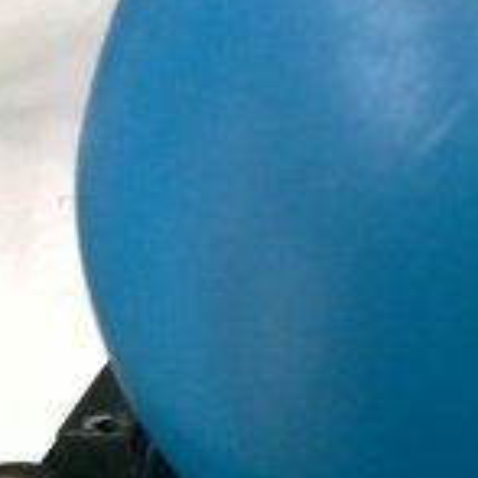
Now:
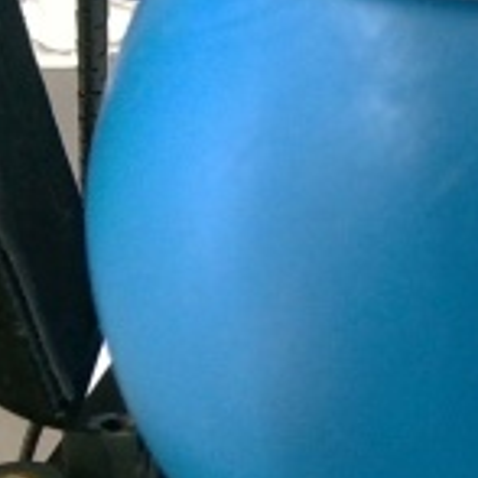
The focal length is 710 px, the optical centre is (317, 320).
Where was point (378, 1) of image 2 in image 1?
moved
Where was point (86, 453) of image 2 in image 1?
on the gripper
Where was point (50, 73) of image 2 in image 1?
out of view
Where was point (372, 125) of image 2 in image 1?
moved
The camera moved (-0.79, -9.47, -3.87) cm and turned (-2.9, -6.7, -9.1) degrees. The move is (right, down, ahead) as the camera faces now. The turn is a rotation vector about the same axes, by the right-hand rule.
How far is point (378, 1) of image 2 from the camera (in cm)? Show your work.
Same point in image 1: it moved, so can't triangulate
Depth by eye ≈ 5.0 cm
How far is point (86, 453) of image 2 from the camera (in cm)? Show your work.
Same point in image 1: it moves with the camera, so can't triangulate
Depth by eye ≈ 8.2 cm
